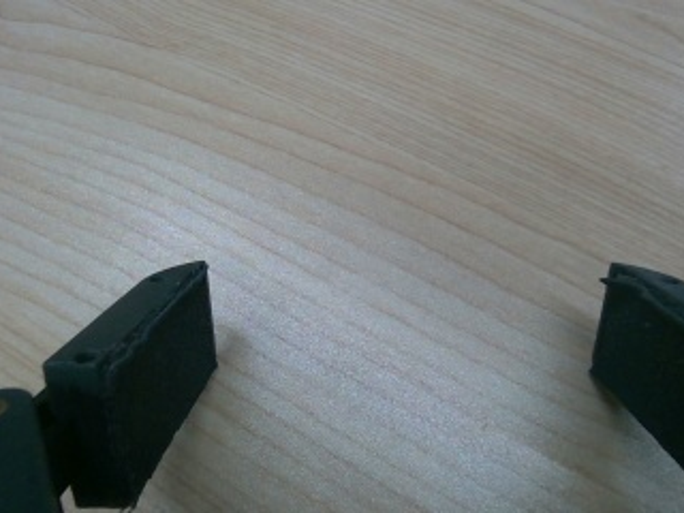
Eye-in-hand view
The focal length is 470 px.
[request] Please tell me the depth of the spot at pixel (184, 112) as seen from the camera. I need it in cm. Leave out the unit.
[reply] 13.8
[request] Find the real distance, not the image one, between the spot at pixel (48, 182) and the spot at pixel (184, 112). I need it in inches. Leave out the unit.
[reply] 1.6
